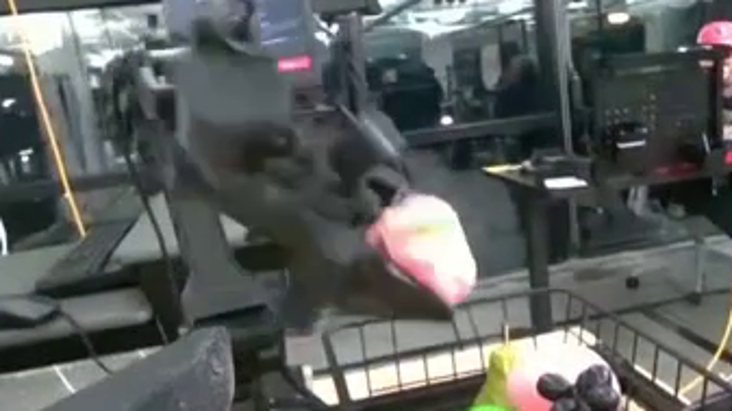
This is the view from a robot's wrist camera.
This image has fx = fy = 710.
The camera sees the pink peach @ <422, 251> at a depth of 0.46 m.
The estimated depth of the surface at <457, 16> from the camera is 3.61 m.
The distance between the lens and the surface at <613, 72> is 2.19 m.
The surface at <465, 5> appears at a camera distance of 3.60 m.
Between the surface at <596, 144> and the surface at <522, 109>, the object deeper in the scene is the surface at <522, 109>.
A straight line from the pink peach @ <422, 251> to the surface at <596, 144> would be 1.92 m long.
